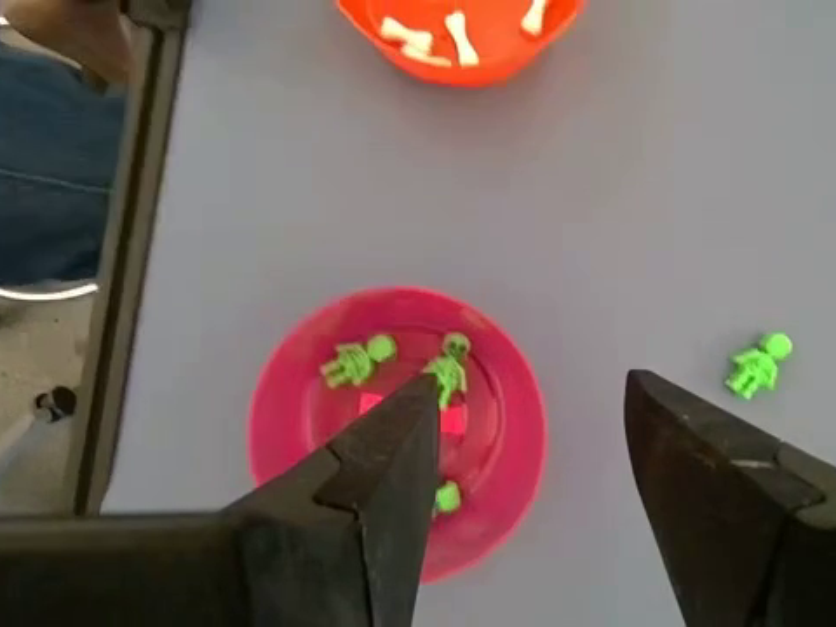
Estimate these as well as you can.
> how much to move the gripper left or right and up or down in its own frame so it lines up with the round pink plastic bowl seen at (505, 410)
3 millimeters to the right, then 78 millimeters down
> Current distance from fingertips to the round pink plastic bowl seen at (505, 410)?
152 millimeters
